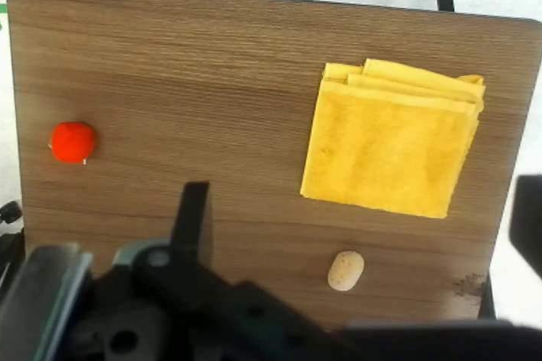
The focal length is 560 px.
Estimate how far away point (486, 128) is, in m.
0.667
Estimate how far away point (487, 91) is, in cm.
65.1
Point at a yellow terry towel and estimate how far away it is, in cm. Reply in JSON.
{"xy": [396, 112], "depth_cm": 66.5}
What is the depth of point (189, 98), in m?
0.693
